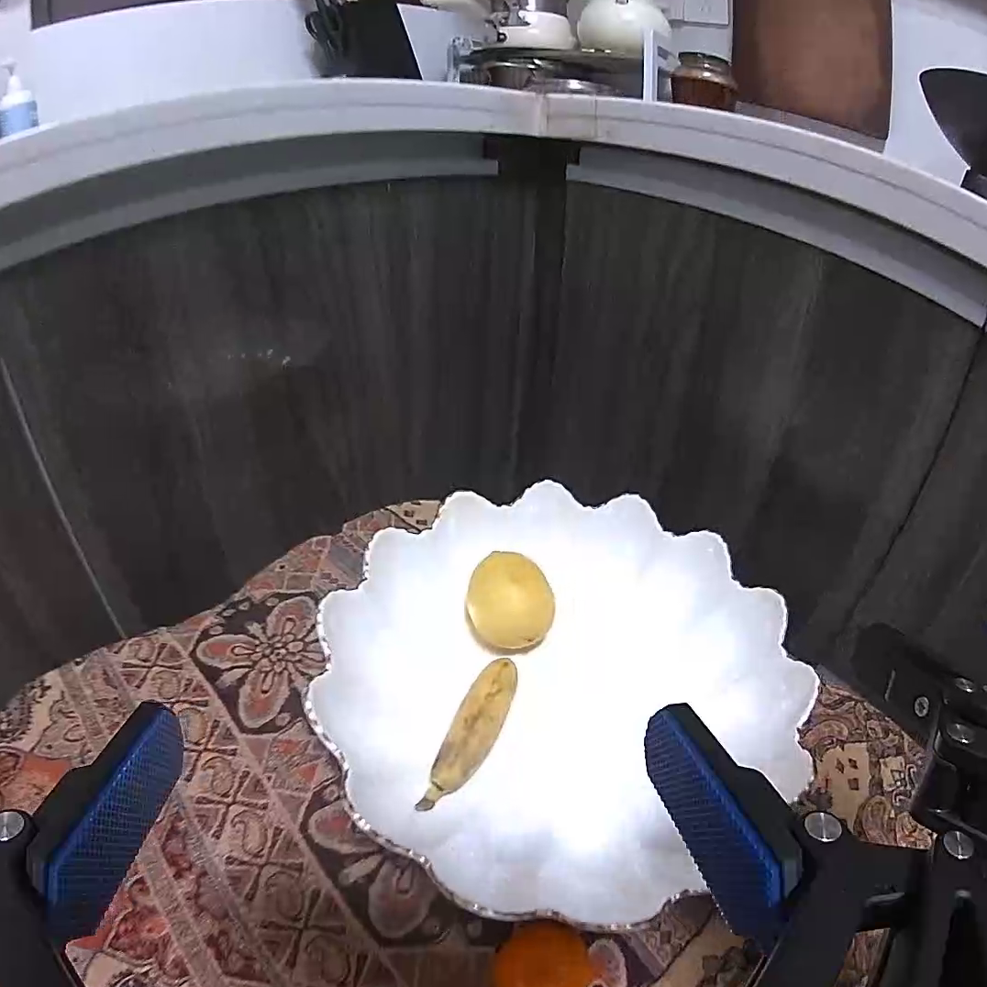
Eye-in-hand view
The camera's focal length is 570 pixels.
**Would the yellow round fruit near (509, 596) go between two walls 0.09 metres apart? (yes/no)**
Yes

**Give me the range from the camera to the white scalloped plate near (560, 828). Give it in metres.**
0.269 metres

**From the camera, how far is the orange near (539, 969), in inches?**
7.5 inches

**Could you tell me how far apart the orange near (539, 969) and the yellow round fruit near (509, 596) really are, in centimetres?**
21.2 centimetres

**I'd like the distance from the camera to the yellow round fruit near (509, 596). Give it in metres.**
0.336 metres

